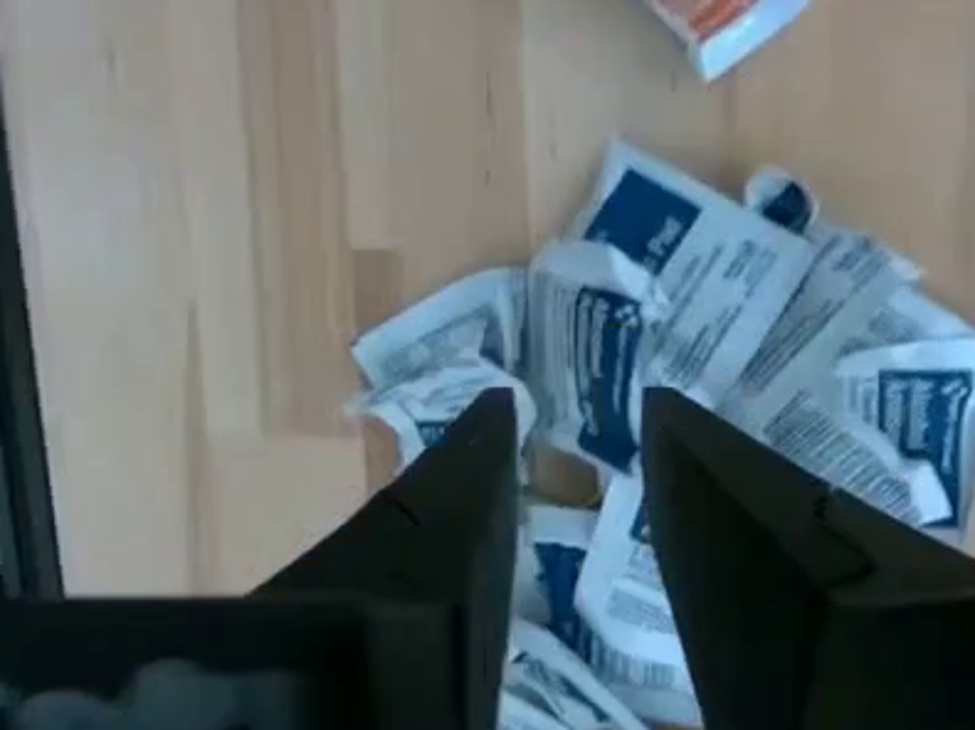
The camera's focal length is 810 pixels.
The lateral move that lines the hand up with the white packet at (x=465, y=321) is 2.3 cm to the left.
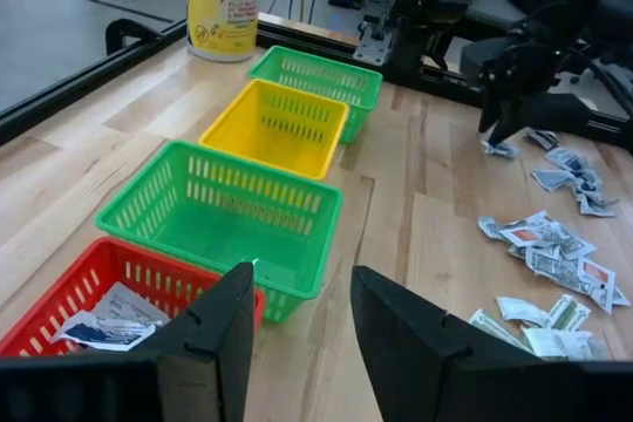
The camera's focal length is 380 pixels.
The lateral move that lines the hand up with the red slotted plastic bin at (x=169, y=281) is 7.6 cm to the left.
